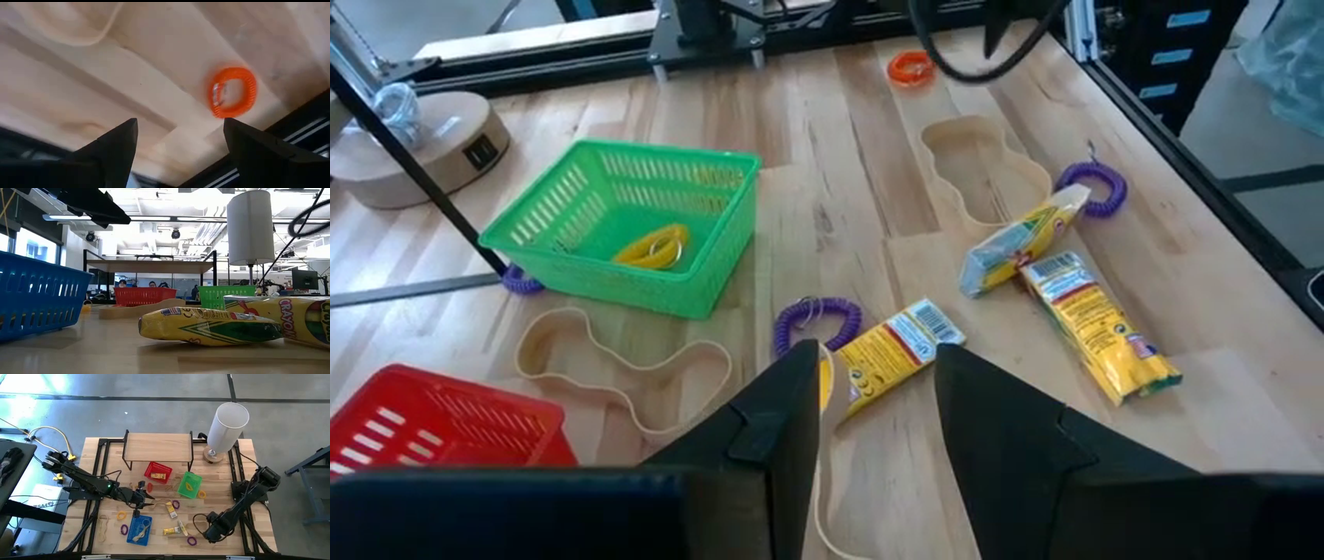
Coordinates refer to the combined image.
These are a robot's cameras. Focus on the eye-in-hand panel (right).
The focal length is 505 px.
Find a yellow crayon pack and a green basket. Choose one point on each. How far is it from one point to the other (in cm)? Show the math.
Yellow crayon pack: at (899, 350), depth ≈ 27.9 cm
Green basket: at (594, 202), depth ≈ 38.6 cm
Gap in the image plane ≈ 24.1 cm
Depth gap = 38.6 − 27.9 = 10.7 cm
Total distance = √(gap in the image plane² + depth gap²) = √(24.1² + 10.7²) = 26.4 cm
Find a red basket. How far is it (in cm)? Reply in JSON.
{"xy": [439, 428], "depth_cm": 26.9}
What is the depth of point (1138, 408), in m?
0.258
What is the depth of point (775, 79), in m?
0.523
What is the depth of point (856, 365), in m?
0.274
